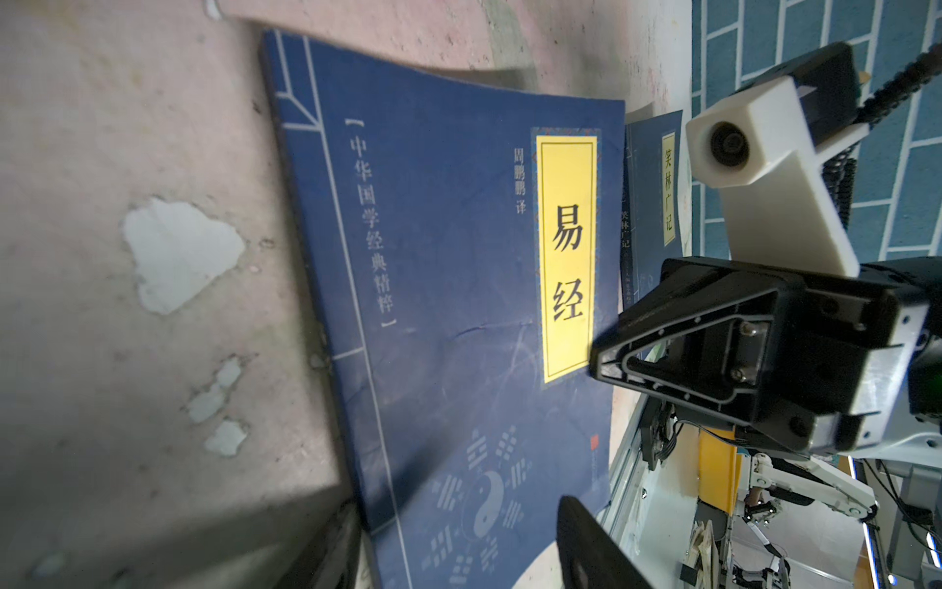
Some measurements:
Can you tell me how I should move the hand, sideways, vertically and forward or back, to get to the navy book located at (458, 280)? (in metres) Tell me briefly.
Roughly 0.001 m to the right, 0.052 m up and 0.037 m forward.
